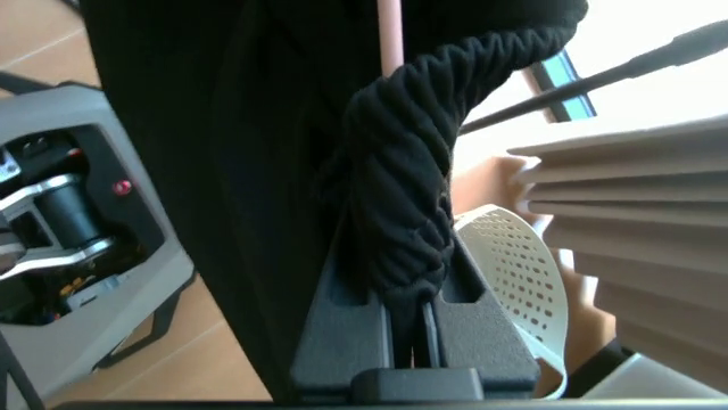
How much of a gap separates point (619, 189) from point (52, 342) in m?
1.182

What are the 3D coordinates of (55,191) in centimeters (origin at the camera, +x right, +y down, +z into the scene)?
(-61.1, -2.7, 71.9)

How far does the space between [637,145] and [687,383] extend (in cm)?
71.4

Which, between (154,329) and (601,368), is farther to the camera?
(601,368)

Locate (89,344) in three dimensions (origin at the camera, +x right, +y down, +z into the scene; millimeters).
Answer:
(-534, 271, 707)

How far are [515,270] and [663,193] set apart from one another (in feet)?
1.144

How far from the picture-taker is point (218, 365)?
1009 mm

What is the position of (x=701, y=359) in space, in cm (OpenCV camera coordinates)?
(80.6, 36.6, 86.8)

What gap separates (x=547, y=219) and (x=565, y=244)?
0.313 feet

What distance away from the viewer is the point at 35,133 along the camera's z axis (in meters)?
0.691

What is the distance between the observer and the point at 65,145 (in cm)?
71.6

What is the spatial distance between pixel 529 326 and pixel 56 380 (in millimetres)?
997

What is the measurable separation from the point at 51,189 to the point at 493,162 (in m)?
1.082

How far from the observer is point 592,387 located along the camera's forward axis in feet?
3.573

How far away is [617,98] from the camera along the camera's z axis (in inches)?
37.15

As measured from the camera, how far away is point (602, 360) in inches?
45.25

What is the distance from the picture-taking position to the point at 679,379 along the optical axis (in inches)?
38.40

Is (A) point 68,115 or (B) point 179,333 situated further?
(B) point 179,333

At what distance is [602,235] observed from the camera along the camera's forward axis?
862mm

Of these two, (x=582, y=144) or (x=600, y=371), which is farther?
(x=600, y=371)

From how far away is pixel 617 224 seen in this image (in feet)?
2.692
